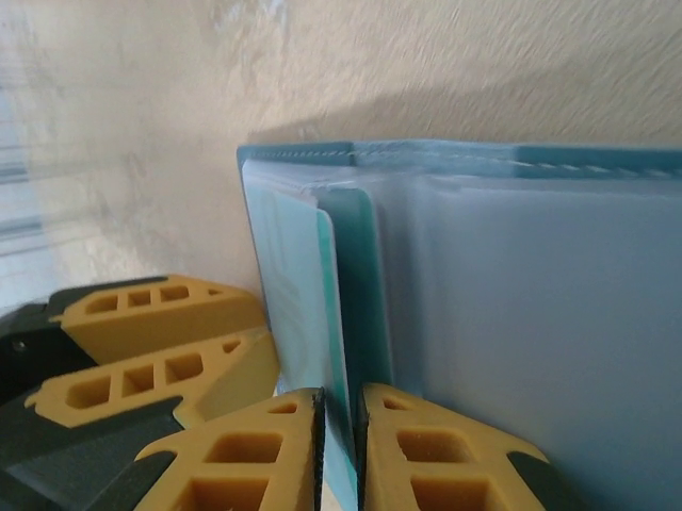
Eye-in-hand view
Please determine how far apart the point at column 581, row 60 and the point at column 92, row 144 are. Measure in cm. 29.1 cm
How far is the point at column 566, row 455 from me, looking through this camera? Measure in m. 0.065 m
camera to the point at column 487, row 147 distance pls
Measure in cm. 7.8 cm
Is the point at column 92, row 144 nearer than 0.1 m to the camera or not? no
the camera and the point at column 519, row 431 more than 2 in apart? yes
